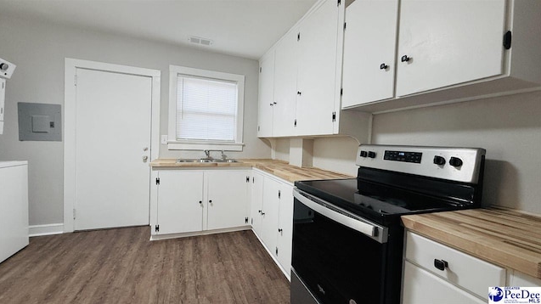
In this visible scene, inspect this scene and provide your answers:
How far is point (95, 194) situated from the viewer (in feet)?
8.88

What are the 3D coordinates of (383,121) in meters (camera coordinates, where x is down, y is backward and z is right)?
(-0.22, -1.65, 0.84)

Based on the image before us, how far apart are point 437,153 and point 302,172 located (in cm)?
103

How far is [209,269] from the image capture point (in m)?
1.96

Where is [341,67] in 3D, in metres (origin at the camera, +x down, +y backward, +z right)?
(-0.60, -1.58, 0.51)

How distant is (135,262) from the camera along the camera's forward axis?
2037 mm

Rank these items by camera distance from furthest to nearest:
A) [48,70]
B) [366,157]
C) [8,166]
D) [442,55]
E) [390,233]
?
1. [48,70]
2. [8,166]
3. [366,157]
4. [442,55]
5. [390,233]

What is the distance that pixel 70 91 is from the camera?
8.49ft

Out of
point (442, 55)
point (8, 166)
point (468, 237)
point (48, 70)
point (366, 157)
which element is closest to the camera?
point (468, 237)

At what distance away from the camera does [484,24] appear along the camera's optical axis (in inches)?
33.1

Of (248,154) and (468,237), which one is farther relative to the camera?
(248,154)

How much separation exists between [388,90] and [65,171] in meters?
3.40

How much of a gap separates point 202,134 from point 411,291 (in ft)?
9.43

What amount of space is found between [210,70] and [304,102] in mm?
1733

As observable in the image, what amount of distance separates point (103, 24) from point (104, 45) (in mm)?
300

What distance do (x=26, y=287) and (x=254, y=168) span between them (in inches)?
82.5

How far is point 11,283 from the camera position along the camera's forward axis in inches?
66.4

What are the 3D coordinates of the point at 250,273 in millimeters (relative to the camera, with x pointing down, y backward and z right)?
(1054, -1918, -168)

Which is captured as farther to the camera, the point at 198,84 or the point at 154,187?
the point at 198,84

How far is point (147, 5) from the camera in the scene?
2.07 metres

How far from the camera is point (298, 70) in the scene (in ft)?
7.09

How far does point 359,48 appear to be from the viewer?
1427mm

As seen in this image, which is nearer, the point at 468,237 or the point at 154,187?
the point at 468,237
